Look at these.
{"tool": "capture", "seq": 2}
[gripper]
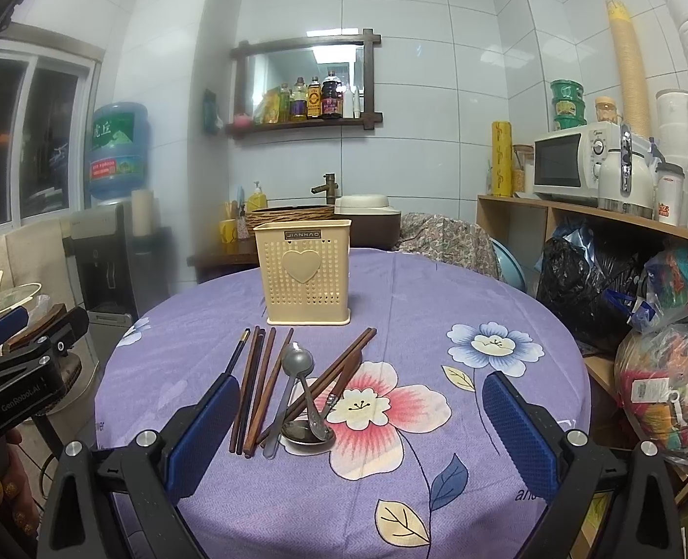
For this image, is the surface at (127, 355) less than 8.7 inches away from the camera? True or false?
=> false
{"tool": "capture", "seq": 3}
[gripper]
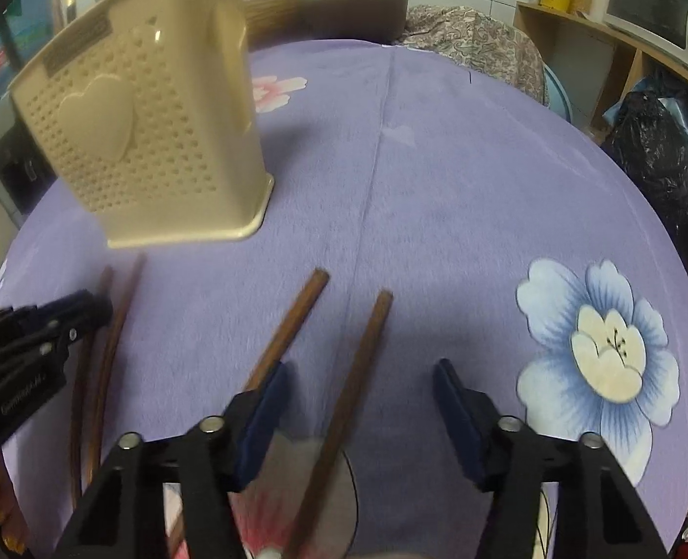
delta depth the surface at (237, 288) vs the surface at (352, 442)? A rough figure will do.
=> about 2 inches
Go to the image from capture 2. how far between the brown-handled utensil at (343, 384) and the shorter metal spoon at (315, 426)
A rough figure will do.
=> about 3 inches
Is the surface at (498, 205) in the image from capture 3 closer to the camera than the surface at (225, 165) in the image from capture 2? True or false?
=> true
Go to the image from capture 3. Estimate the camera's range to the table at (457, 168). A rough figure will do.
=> about 8 inches
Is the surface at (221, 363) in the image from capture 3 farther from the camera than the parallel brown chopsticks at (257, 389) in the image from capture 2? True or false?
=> false
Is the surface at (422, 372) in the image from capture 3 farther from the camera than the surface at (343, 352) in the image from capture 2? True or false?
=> false
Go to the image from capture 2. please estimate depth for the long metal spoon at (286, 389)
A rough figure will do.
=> about 12 inches
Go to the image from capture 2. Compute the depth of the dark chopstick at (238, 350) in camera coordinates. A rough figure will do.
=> about 15 inches
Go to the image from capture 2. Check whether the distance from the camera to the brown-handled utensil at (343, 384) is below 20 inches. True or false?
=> true
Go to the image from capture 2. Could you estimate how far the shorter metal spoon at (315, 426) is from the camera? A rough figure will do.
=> about 10 inches
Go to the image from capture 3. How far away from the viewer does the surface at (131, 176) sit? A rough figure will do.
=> about 5 inches
